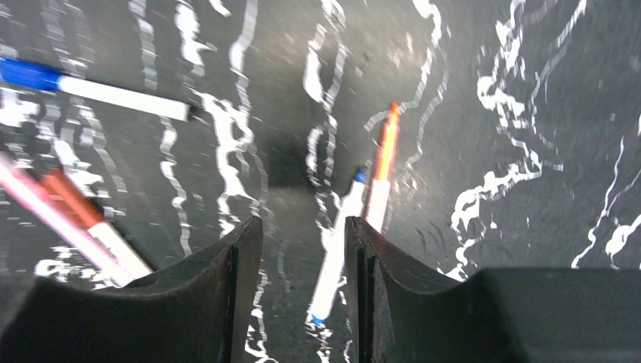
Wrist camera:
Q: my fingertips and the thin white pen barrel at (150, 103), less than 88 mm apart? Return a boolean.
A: False
